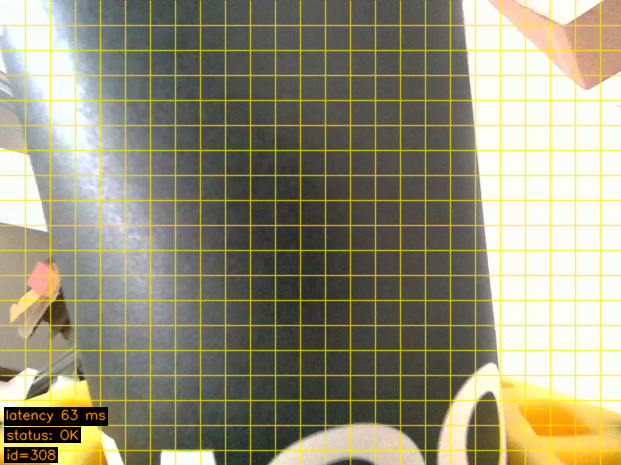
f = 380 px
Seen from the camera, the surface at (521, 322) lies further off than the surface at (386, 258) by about 18 cm.
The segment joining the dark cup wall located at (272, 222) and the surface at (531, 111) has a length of 33 cm.
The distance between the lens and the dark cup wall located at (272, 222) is 4 cm.
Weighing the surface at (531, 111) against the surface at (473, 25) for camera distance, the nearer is the surface at (531, 111).
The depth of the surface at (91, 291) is 5 cm.
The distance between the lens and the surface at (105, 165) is 4 cm.
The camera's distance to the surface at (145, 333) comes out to 5 cm.
